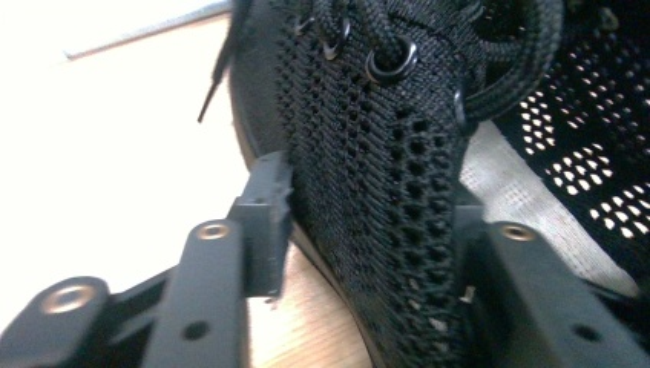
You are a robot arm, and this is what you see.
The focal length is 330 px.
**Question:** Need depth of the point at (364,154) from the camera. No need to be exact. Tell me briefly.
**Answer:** The point at (364,154) appears at a camera distance of 0.08 metres.

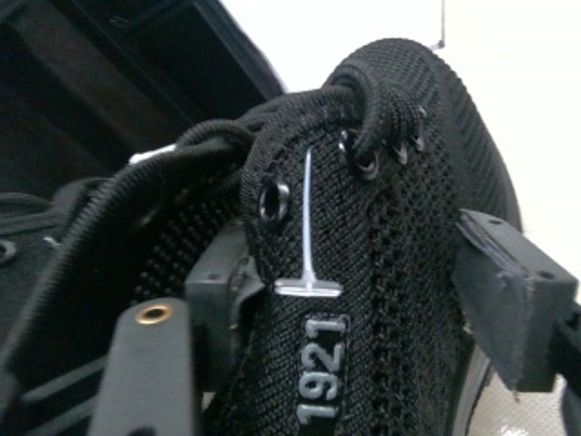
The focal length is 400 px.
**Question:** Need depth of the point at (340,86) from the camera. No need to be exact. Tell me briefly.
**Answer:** The point at (340,86) appears at a camera distance of 0.09 metres.

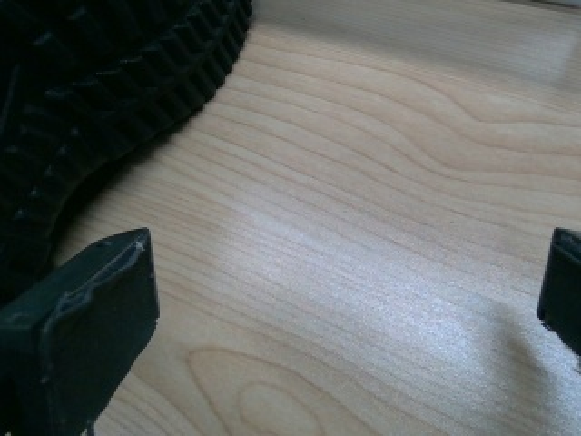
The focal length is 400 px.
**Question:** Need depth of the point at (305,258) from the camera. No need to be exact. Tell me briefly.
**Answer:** The point at (305,258) appears at a camera distance of 0.13 metres.

